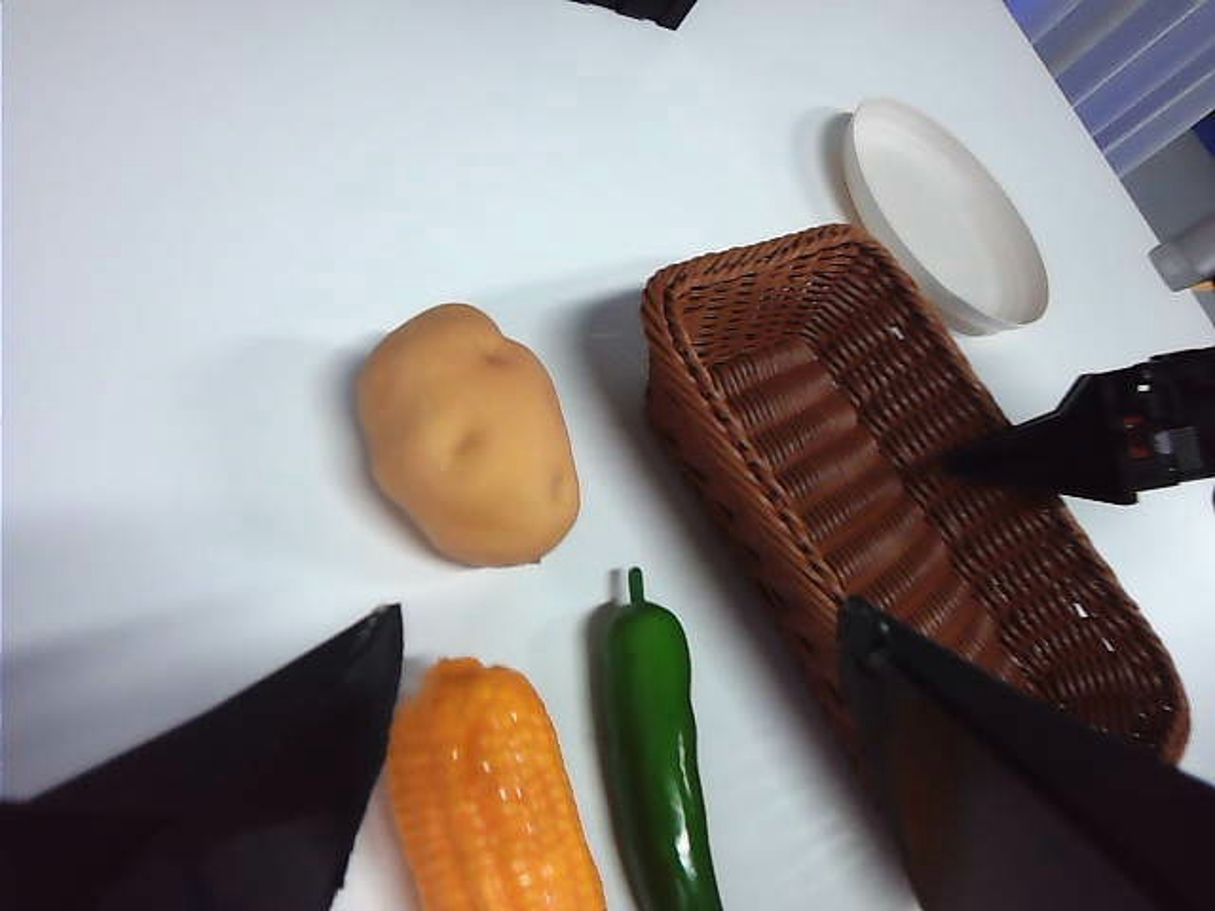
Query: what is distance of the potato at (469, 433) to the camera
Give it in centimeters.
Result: 26.9
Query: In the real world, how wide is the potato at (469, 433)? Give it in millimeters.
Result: 67
